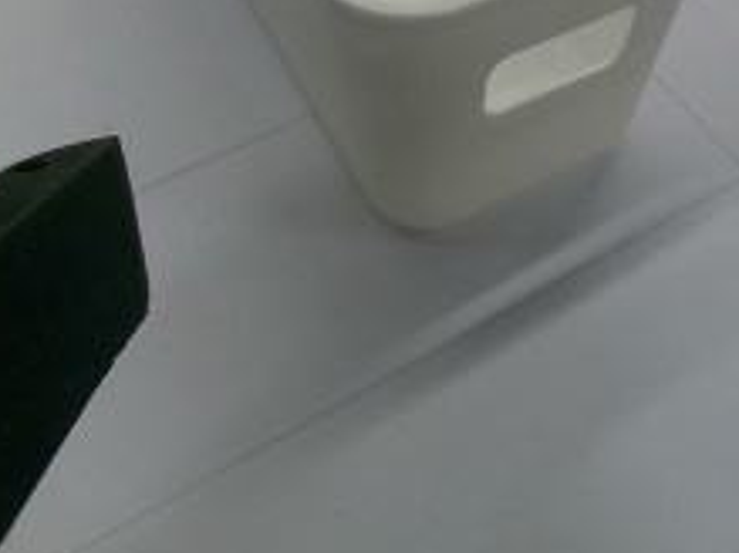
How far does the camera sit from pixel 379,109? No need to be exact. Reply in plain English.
That's 164mm.
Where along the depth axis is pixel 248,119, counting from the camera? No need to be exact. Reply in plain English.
Approximately 245mm.
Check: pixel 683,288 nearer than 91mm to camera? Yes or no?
No
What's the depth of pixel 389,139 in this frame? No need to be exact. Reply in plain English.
About 175mm from the camera.
